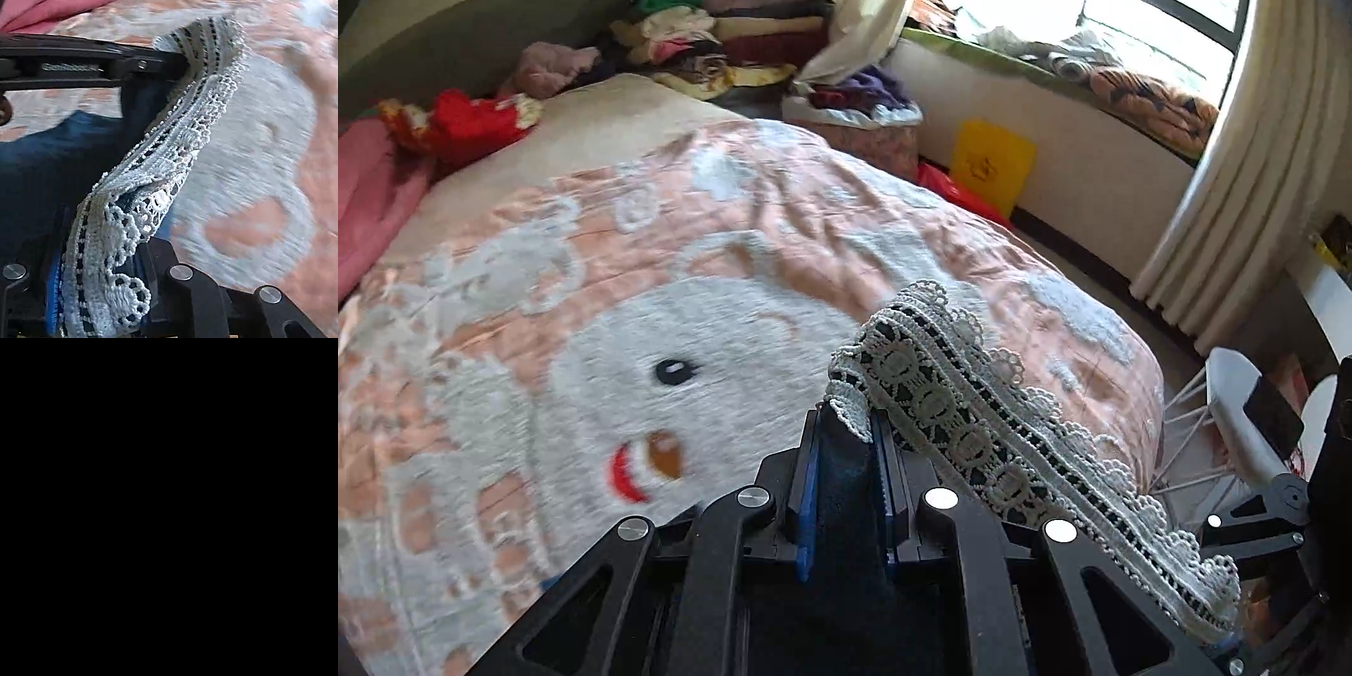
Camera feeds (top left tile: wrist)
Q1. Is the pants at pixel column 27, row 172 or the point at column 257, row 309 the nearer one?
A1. The point at column 257, row 309

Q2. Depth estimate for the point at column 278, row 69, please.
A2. 35.5 centimetres

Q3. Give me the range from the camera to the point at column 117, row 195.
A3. 10.5 centimetres

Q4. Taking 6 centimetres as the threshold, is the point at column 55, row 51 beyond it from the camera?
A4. Yes

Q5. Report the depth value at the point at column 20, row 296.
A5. 6.9 centimetres

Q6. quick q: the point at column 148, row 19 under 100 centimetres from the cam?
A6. Yes

